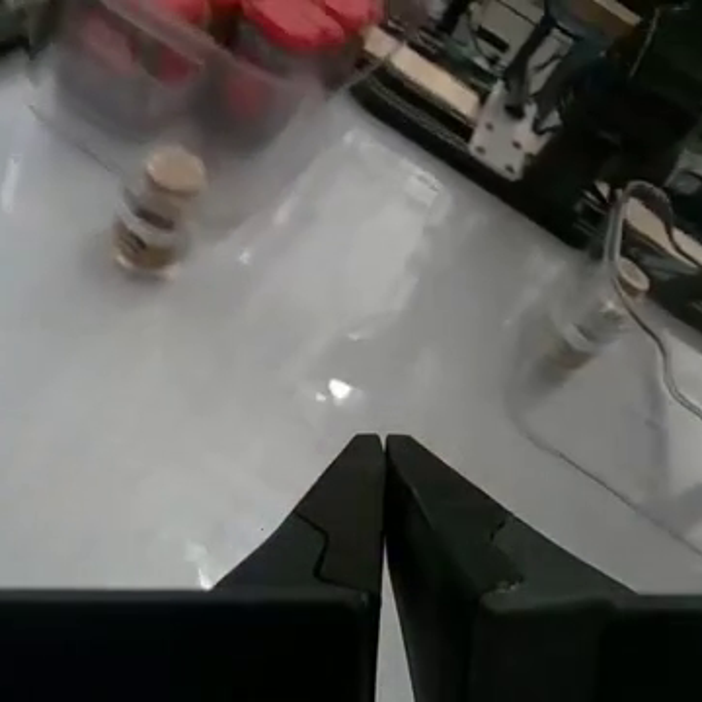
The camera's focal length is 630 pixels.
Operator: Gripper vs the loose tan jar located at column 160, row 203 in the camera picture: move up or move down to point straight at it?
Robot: up
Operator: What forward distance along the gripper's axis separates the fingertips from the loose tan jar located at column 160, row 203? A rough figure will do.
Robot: 0.21 meters
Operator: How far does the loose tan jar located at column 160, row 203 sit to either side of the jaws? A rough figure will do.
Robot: left: 0.09 meters
